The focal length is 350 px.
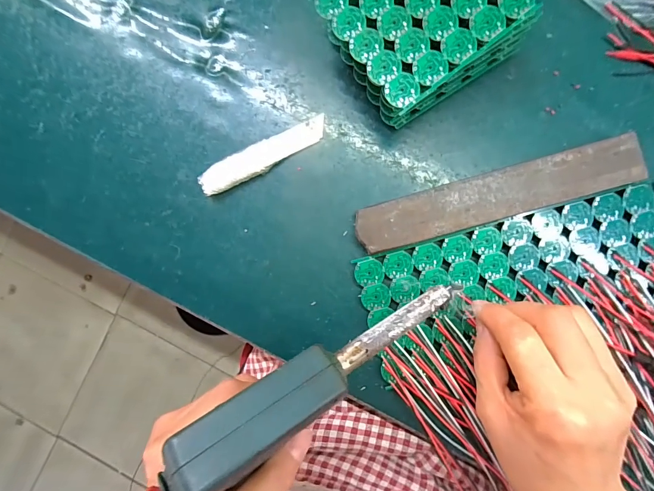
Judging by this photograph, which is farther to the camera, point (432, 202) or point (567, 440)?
point (432, 202)

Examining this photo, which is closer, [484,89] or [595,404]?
[595,404]

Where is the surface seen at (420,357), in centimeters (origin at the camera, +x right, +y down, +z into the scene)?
(6.8, 8.1, 25.6)

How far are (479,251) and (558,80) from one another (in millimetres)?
142

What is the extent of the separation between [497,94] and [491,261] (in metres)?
0.126

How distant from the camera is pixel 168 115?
281 millimetres

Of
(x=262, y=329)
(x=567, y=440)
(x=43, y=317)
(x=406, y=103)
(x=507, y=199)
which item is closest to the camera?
(x=567, y=440)

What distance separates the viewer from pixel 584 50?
0.262 metres

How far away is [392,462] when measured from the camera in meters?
0.307

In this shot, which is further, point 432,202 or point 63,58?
point 63,58

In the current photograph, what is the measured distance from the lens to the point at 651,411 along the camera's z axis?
236mm

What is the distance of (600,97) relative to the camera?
261mm

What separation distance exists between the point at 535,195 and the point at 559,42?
0.121 m

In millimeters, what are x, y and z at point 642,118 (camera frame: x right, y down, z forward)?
(233, -93, 260)

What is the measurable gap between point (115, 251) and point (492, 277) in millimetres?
290

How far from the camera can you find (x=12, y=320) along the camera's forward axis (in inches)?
42.02

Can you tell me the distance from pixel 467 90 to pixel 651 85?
0.442 feet

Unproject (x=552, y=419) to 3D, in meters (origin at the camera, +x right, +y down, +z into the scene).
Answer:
(0.109, 0.084, 0.171)

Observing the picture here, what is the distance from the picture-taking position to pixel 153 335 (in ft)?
3.326

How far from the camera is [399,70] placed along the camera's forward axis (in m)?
0.222

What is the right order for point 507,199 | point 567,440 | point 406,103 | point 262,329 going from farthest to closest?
point 262,329
point 507,199
point 406,103
point 567,440

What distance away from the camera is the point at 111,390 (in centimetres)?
100.4

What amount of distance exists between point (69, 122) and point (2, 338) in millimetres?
1181
